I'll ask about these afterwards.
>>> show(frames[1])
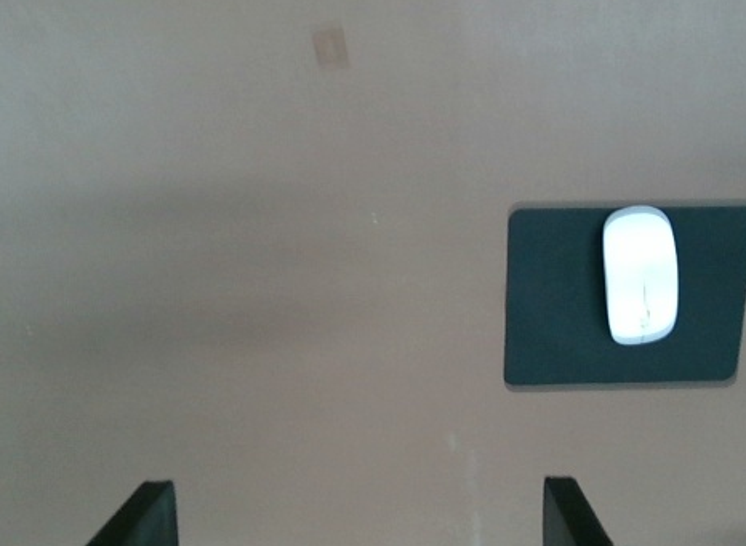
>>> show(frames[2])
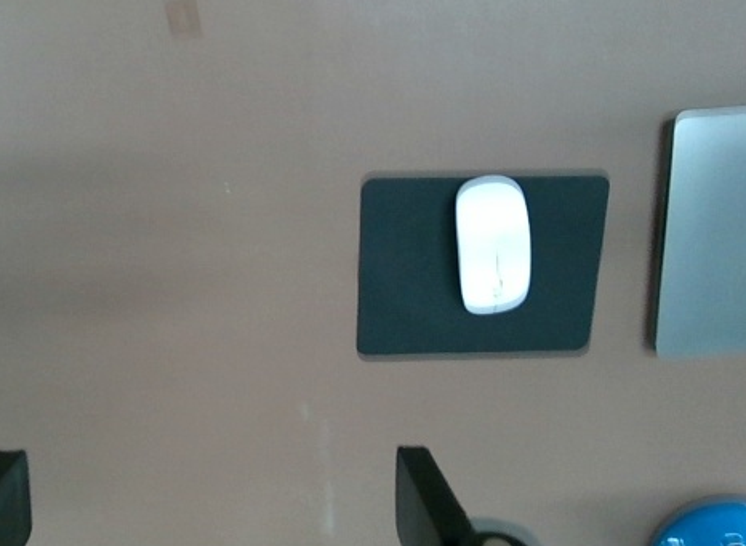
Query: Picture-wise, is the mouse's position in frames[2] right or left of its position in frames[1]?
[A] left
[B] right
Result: A
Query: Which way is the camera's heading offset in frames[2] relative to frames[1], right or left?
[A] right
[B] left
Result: A
